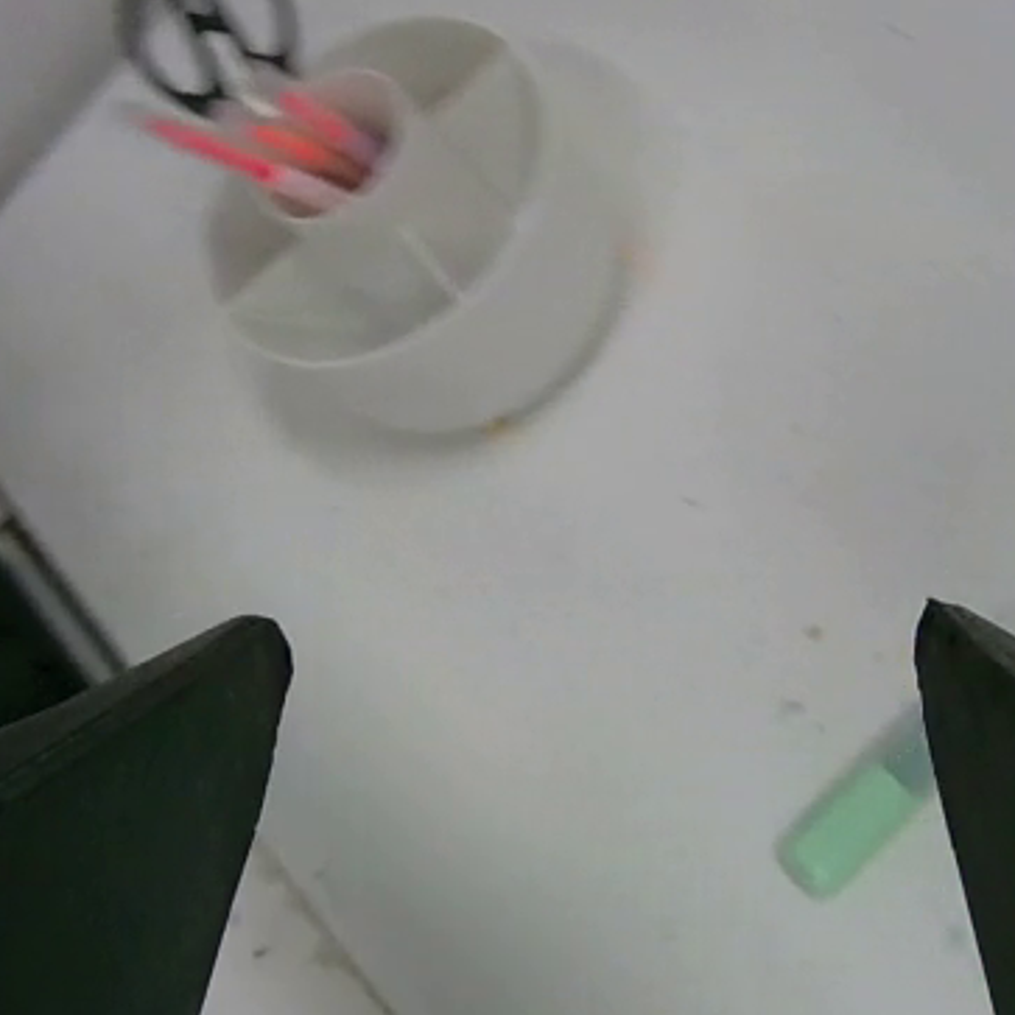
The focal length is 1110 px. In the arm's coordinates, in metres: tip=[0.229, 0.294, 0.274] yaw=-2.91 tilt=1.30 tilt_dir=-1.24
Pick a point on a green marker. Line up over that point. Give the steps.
Green marker: pixel (851, 820)
Where the gripper would land: (884, 825)
Gap right in the picture ≈ -0.011 m
Gap up in the picture ≈ 0.002 m
Picture right, in the arm's axes = (cos(yaw), sin(yaw)) = (cos(-2.91), sin(-2.91)) = (-0.973, -0.230)
Picture up, in the arm's axes = (-sin(yaw), cos(yaw)) = (0.230, -0.973)
Move = gap right · picture right + gap up · picture up = -0.011 · (-0.973, -0.230) + 0.002 · (0.230, -0.973) = (0.011, 0.001) m
Target = tip + move = (0.229, 0.294) + (0.011, 0.001) = (0.240, 0.295) m
Distance to move = √(0.011² + 0.001²) = 0.011 m
Already lined up (within 0.02 m)? 0.011 < 0.02, so yes
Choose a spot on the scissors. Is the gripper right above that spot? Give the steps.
Scissors: pixel (188, 1)
Where the gripper would land: (884, 825)
Gap right in the picture ≈ -0.213 m
Gap up in the picture ≈ 0.300 m
Picture right, in the arm's axes = (cos(yaw), sin(yaw)) = (cos(-2.91), sin(-2.91)) = (-0.973, -0.230)
Picture up, in the arm's axes = (-sin(yaw), cos(yaw)) = (0.230, -0.973)
Move = gap right · picture right + gap up · picture up = -0.213 · (-0.973, -0.230) + 0.300 · (0.230, -0.973) = (0.276, -0.243) m
Target = tip + move = (0.229, 0.294) + (0.276, -0.243) = (0.505, 0.051) m
Distance to move = √(0.276² + (-0.243)²) = 0.368 m
Lined up (within 0.02 m)? 0.368 ≥ 0.02, so no
